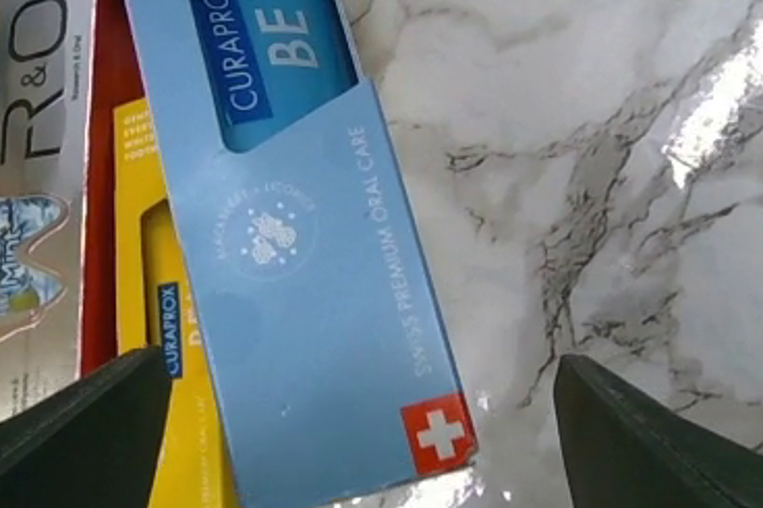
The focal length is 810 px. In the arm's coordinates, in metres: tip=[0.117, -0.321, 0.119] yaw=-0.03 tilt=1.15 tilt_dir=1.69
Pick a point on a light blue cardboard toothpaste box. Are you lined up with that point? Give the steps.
Light blue cardboard toothpaste box: at (336, 384)
Going straight down, the gripper lands at: (352, 377)
Gap right in the picture ≈ 0.009 m
Gap up in the picture ≈ -0.005 m
Picture right, in the arm's axes = (cos(yaw), sin(yaw)) = (cos(-0.03), sin(-0.03)) = (1.000, -0.030)
Picture up, in the arm's axes = (-sin(yaw), cos(yaw)) = (0.030, 1.000)
Move = gap right × picture right + gap up × picture up = 0.009 × (1.000, -0.030) + (-0.005) × (0.030, 1.000) = (0.009, -0.005) m
Target = tip + move = (0.117, -0.321) + (0.009, -0.005) = (0.126, -0.326) m
Distance to move = √(0.009² + (-0.005)²) = 0.010 m
Lined up (within 0.02 m)? 0.010 < 0.02, so yes
